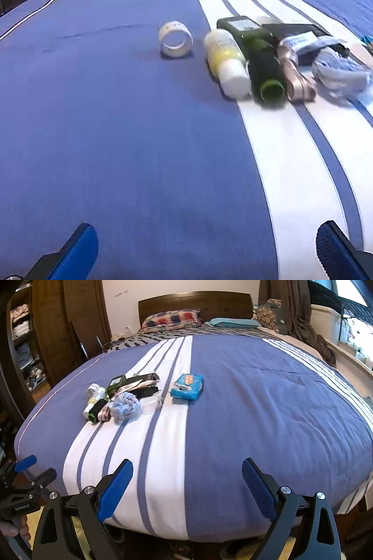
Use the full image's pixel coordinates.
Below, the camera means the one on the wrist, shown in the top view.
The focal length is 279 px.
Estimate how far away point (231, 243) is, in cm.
13.5
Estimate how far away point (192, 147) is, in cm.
17.5
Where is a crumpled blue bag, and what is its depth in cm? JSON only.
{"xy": [342, 75], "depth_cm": 19.2}
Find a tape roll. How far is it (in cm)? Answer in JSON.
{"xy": [175, 40], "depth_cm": 25.9}
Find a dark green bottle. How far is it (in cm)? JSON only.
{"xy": [261, 60], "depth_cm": 21.8}
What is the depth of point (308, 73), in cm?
24.7
